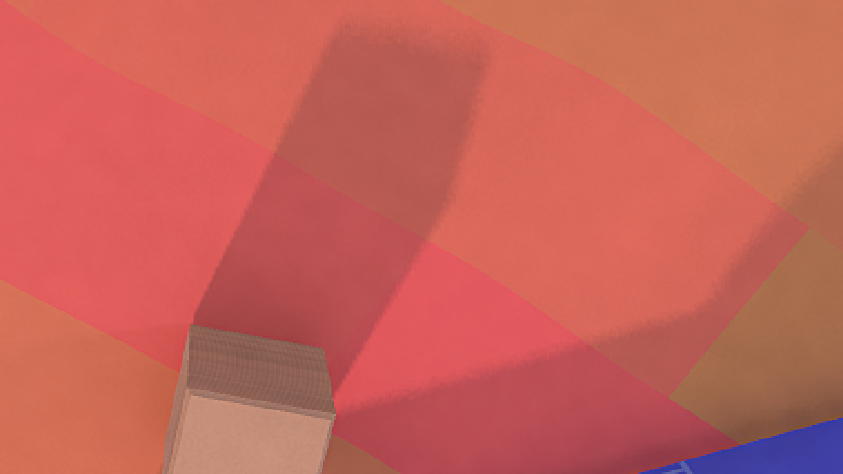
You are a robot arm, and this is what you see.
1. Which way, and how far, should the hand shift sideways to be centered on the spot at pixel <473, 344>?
4.4 cm right
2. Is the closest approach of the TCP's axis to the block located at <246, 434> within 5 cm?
yes
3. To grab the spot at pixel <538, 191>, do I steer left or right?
right
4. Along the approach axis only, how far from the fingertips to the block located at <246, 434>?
7.7 cm
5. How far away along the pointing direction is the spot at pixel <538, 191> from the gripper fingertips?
10.5 cm
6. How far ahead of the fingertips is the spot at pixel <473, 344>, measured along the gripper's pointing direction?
10.5 cm
